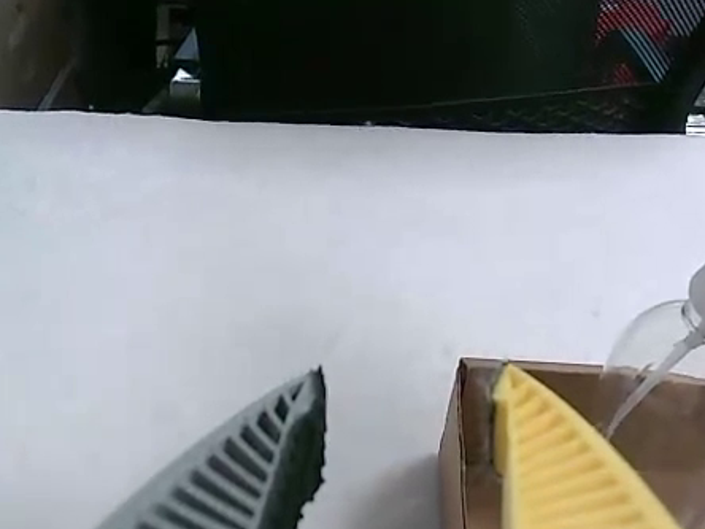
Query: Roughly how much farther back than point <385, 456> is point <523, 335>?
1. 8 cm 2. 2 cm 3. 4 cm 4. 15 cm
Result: 3
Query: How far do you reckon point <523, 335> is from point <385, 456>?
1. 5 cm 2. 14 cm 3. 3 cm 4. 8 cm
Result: 4
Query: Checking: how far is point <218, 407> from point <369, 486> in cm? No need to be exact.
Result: 6 cm
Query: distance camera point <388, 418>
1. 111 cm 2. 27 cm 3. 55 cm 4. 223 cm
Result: 2
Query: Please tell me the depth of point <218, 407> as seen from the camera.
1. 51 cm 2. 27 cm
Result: 2
